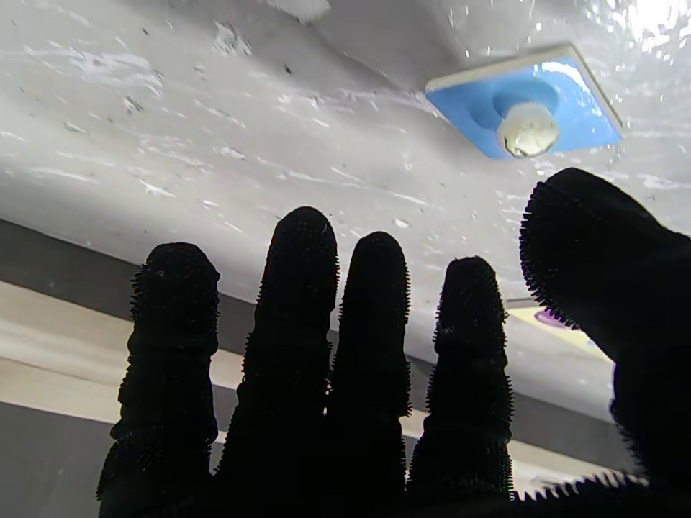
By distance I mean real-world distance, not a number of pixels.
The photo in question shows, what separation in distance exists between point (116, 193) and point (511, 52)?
22.0 centimetres

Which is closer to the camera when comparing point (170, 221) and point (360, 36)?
point (360, 36)

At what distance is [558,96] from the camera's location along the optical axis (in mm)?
95

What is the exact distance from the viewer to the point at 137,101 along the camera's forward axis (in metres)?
0.137

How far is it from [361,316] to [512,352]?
35.7 cm

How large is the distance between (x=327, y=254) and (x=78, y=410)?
0.399 meters

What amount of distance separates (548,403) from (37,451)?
79.3 centimetres

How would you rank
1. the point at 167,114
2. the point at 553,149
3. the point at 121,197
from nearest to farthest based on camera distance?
the point at 553,149, the point at 167,114, the point at 121,197

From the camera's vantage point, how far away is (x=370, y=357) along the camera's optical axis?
0.297 feet

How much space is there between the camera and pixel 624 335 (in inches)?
2.21

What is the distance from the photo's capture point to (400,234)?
0.196 meters

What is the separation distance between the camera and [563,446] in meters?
0.767

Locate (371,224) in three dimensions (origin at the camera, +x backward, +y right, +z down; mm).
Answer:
(-193, 12, -17)

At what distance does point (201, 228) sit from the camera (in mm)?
253

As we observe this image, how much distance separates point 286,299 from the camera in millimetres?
87

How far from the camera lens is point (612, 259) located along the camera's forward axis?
6.0cm

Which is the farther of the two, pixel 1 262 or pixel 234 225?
pixel 1 262

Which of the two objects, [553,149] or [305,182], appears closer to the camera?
[553,149]

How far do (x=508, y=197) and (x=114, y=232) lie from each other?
0.293 metres

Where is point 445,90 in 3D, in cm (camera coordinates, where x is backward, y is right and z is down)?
(-10.2, 2.5, -4.3)

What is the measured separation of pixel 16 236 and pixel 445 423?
0.425m

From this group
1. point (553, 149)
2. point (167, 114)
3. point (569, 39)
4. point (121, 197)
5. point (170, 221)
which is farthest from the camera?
point (170, 221)

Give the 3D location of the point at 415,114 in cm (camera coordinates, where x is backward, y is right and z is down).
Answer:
(-11.5, 2.0, -4.2)
